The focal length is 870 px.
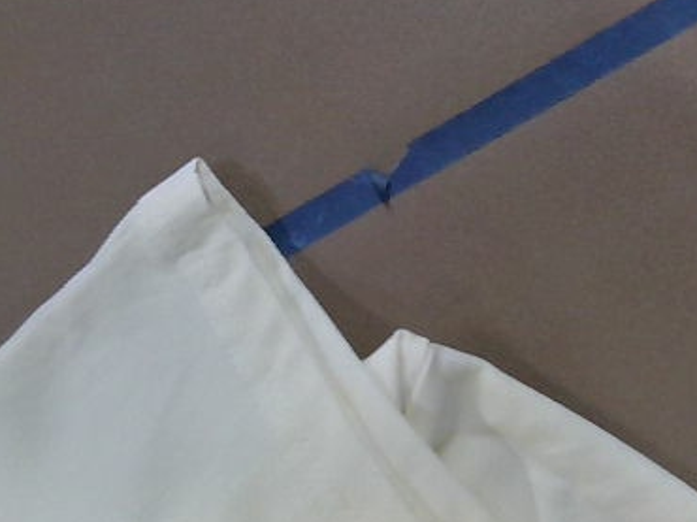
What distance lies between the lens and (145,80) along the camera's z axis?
23.4cm

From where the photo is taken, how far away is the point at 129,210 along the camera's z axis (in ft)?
0.77

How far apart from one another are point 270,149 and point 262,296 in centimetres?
3.8

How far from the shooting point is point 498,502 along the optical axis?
21.2 cm

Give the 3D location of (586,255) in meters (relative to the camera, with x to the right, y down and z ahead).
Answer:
(0.058, -0.001, 0.210)

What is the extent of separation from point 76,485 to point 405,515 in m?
0.09

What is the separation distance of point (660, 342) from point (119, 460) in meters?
0.14

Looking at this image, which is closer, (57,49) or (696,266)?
(696,266)

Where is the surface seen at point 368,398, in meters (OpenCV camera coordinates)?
(0.005, 0.035, 0.221)

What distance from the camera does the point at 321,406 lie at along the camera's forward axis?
22.3 centimetres

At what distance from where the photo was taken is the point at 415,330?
8.63 inches

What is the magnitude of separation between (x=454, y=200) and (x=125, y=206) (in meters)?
0.09

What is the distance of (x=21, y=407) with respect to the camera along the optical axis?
241 millimetres

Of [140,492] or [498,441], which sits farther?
[140,492]

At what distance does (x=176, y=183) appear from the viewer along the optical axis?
9.05 inches

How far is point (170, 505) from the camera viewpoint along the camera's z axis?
23.1cm

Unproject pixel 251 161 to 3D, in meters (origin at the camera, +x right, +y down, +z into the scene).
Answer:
(-0.025, -0.026, 0.228)

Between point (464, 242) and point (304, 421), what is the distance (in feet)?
0.20

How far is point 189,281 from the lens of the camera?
0.23 metres

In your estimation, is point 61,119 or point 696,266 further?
point 61,119
